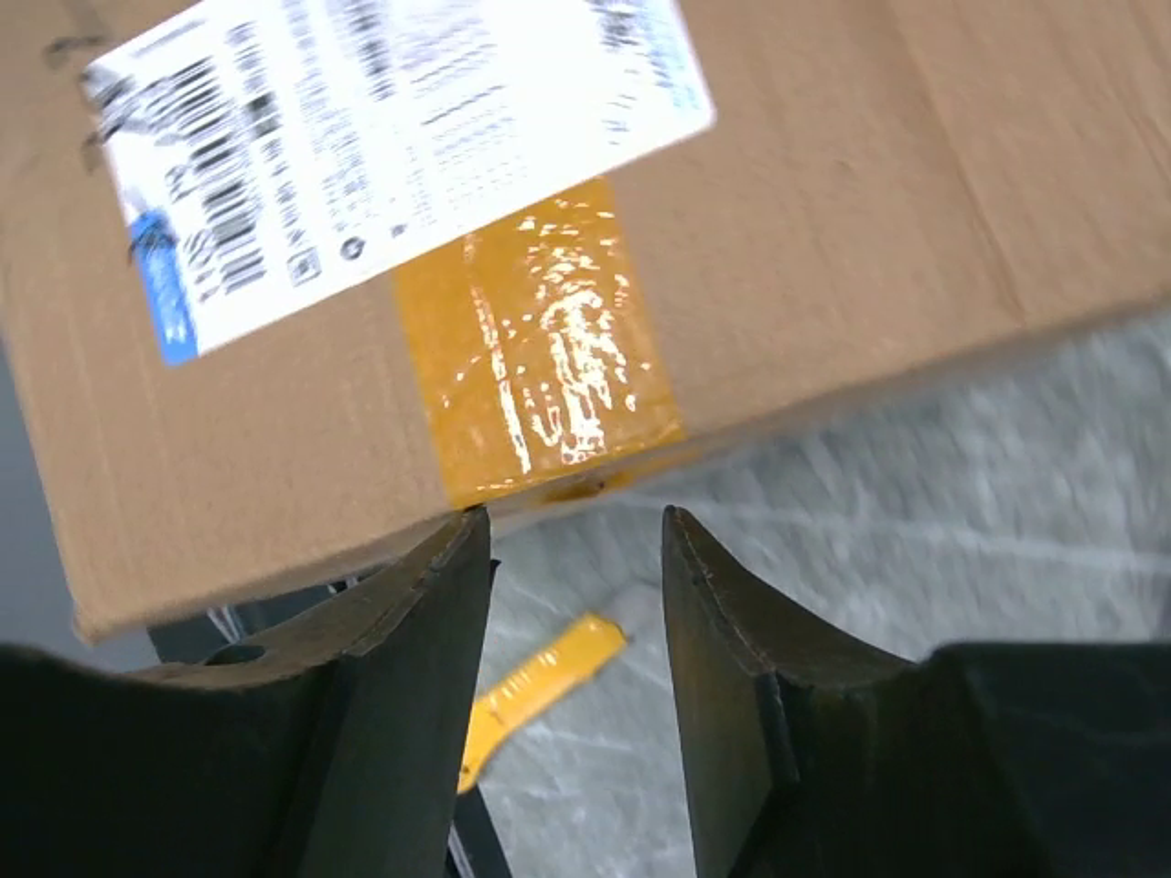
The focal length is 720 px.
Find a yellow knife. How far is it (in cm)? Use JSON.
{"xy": [599, 635], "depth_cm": 33.4}
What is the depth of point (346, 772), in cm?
6.8
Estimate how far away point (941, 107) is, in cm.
12.8
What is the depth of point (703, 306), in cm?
13.2
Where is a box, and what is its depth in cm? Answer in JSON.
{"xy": [921, 191], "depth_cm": 12.8}
